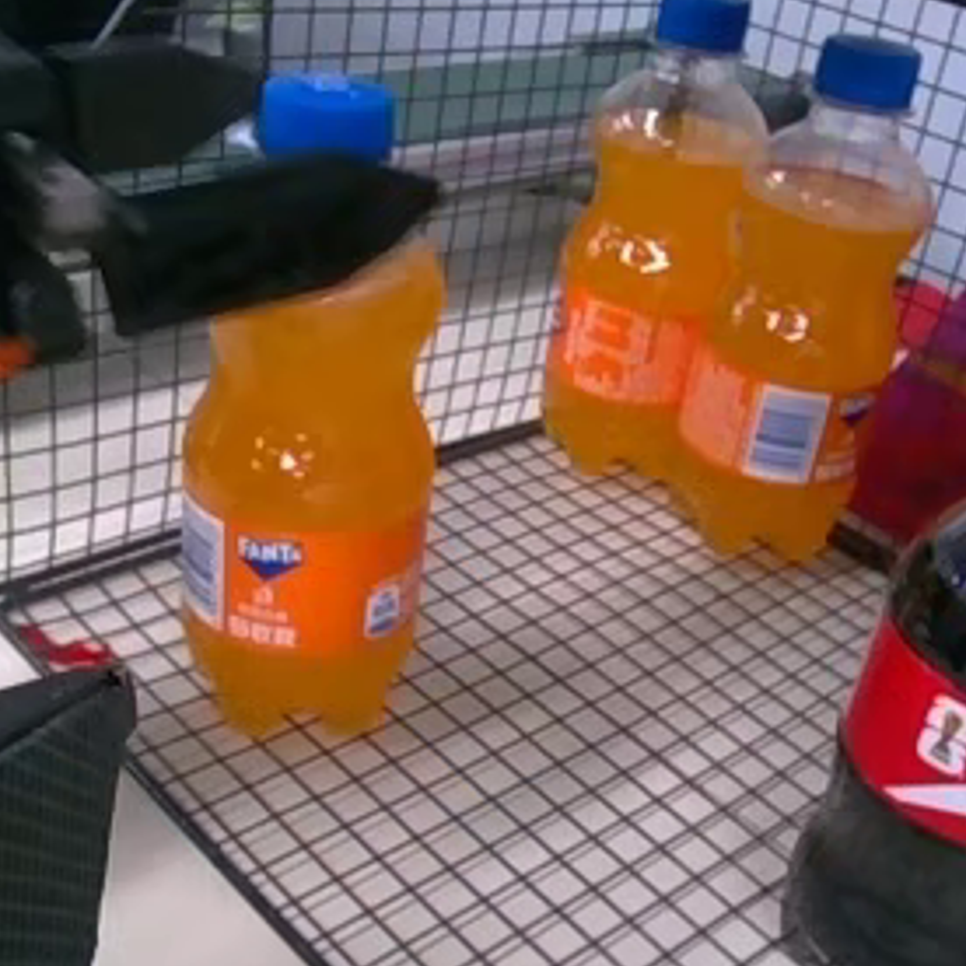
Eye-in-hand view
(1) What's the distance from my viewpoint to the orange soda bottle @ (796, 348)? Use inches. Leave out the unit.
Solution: 16.9
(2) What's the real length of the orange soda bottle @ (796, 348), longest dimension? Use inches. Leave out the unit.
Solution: 6.5
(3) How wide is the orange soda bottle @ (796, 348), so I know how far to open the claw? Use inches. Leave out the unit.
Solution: 2.0
